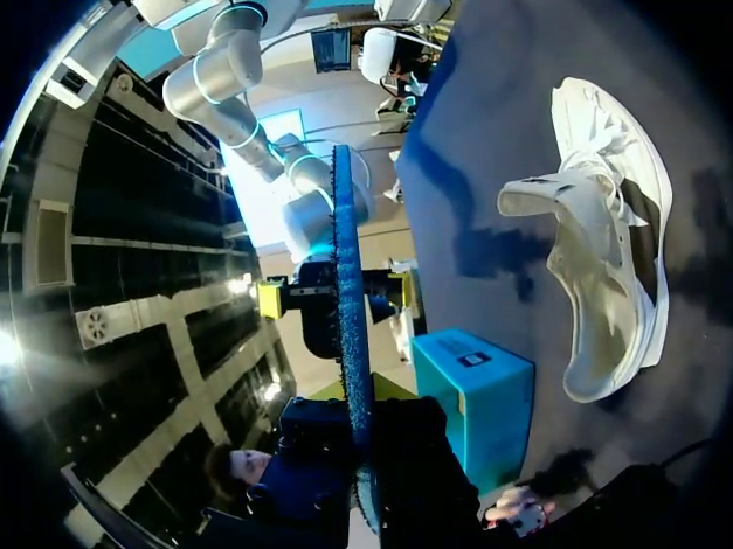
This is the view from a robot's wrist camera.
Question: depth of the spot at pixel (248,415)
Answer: About 14.0 feet

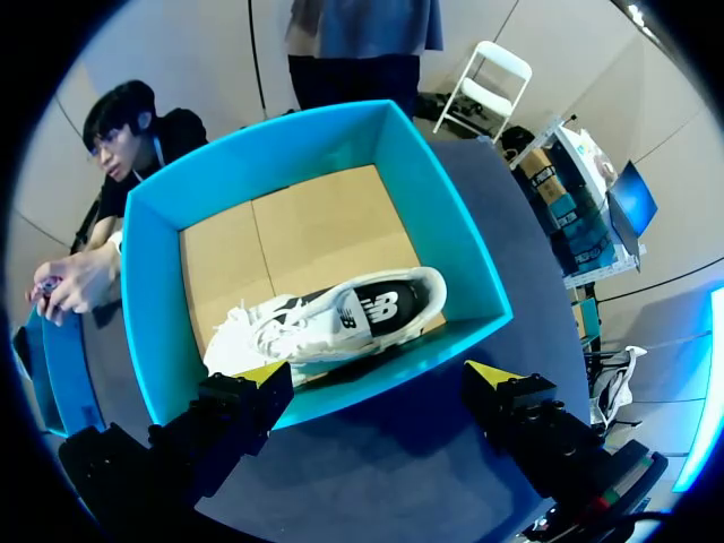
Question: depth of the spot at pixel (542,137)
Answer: About 2.9 feet

